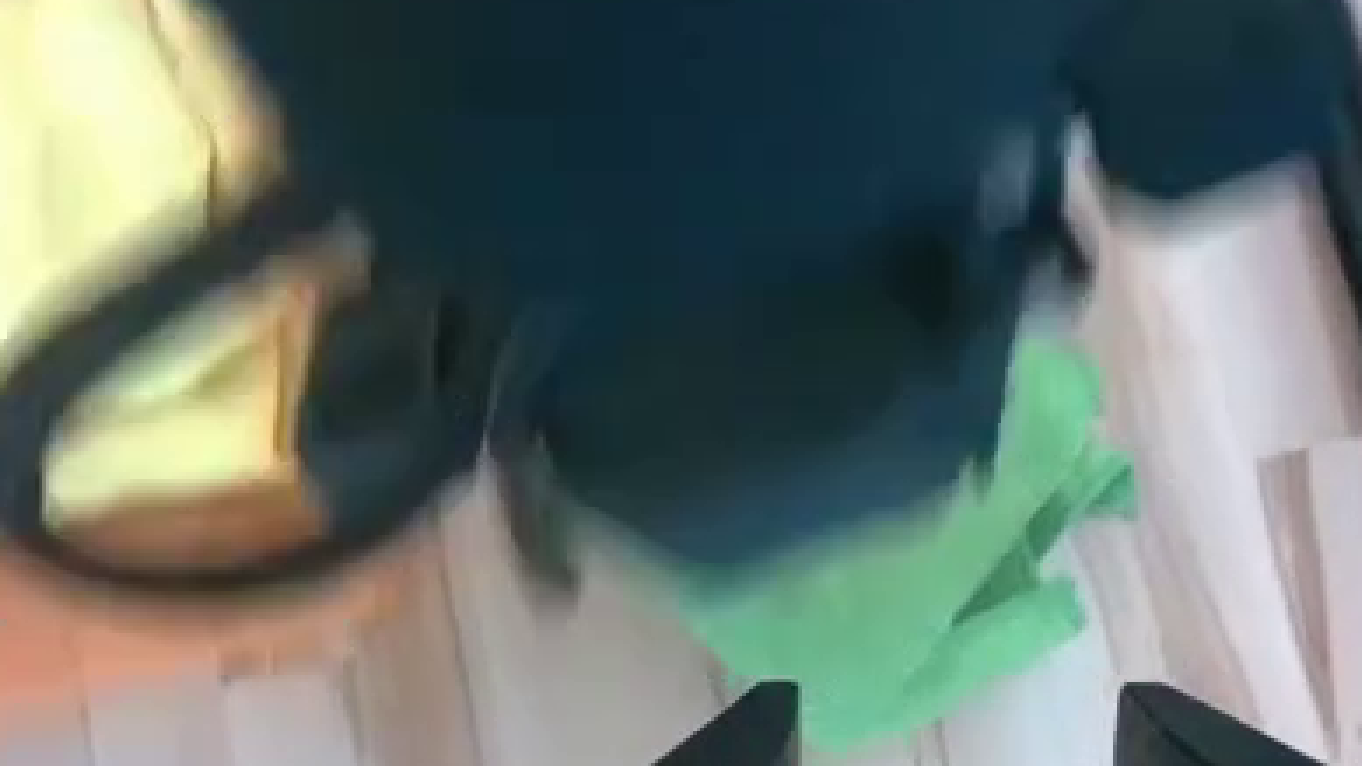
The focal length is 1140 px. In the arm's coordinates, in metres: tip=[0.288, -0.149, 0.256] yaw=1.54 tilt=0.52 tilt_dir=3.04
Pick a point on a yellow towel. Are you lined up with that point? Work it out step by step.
Yellow towel: at (19, 141)
Going straight down, the gripper lands at: (856, 710)
Error right in the image ≈ -0.260 m
Error up in the image ≈ 0.172 m
Image right, in the arm's axes = (cos(yaw), sin(yaw)) = (cos(1.54), sin(1.54)) = (0.031, 1.000)
Image up, in the arm's axes = (-sin(yaw), cos(yaw)) = (-1.000, 0.031)
Move = error right * image right + error up * image up = -0.260 * (0.031, 1.000) + 0.172 * (-1.000, 0.031) = (-0.180, -0.255) m
Target = tip + move = (0.288, -0.149) + (-0.180, -0.255) = (0.108, -0.404) m
Length of the move = sqrt((-0.180)^2 + (-0.255)^2) = 0.312 m
Lined up (within 0.02 m)? 0.312 >= 0.02, so no
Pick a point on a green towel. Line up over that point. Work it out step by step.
Green towel: at (905, 613)
Going straight down, the gripper lands at: (856, 710)
Error right in the image ≈ 0.014 m
Error up in the image ≈ 0.028 m
Image right, in the arm's axes = (cos(yaw), sin(yaw)) = (cos(1.54), sin(1.54)) = (0.031, 1.000)
Image up, in the arm's axes = (-sin(yaw), cos(yaw)) = (-1.000, 0.031)
Move = error right * image right + error up * image up = 0.014 * (0.031, 1.000) + 0.028 * (-1.000, 0.031) = (-0.028, 0.015) m
Target = tip + move = (0.288, -0.149) + (-0.028, 0.015) = (0.260, -0.134) m
Length of the move = sqrt((-0.028)^2 + 0.015^2) = 0.032 m
Already lined up (within 0.02 m)? 0.032 >= 0.02, so no
